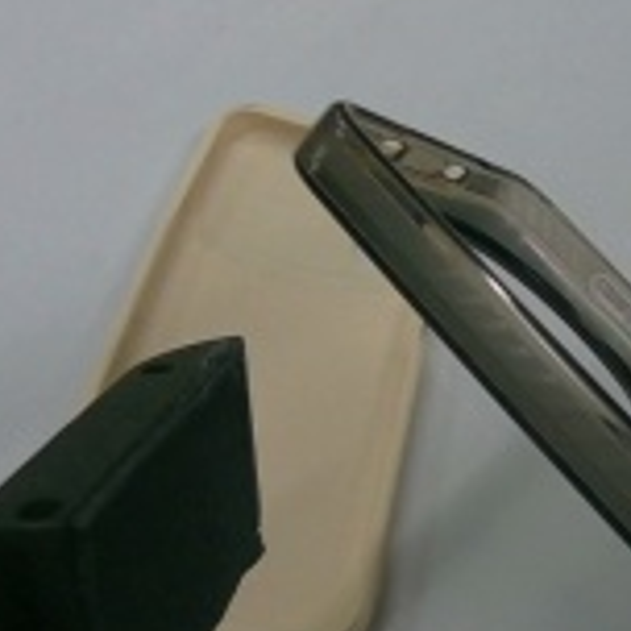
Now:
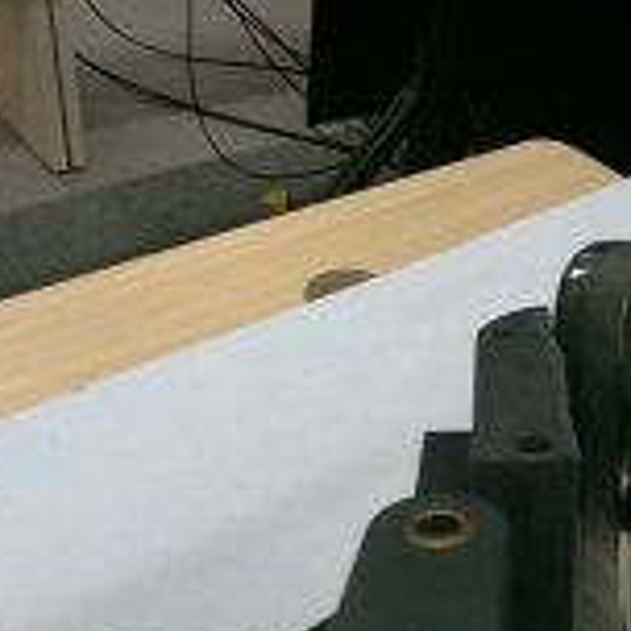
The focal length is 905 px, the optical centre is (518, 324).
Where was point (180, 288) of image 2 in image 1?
out of view
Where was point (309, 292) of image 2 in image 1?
out of view
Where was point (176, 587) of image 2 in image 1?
out of view
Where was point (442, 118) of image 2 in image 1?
out of view
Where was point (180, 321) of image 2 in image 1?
out of view
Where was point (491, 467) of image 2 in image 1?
on the gripper
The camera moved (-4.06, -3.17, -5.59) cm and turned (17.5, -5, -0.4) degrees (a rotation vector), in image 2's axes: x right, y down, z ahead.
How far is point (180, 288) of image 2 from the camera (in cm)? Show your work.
In image 1: out of view, so can't triangulate
Estimated depth ≈ 46.3 cm
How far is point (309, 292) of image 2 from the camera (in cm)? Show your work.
In image 1: out of view, so can't triangulate
Estimated depth ≈ 47.9 cm
